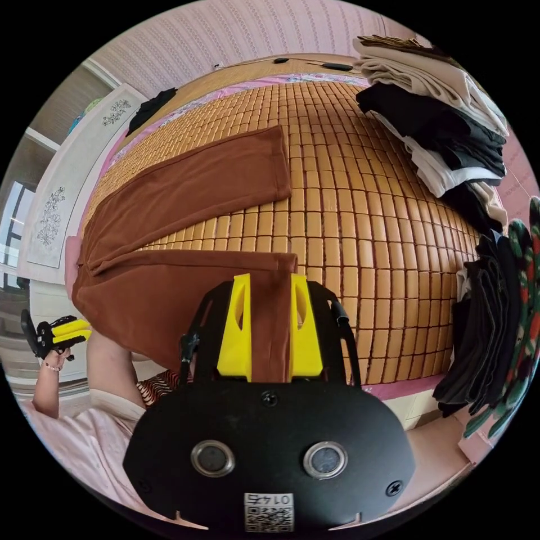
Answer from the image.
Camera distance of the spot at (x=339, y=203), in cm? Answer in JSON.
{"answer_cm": 19.3}
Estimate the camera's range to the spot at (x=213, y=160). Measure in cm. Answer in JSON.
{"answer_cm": 26.0}
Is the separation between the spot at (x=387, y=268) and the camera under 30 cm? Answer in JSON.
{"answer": true}
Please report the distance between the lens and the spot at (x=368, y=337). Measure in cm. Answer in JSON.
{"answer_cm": 16.7}
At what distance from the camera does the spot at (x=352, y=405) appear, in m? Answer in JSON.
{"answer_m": 0.040}
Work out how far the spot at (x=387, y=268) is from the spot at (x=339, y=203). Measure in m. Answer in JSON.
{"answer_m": 0.108}
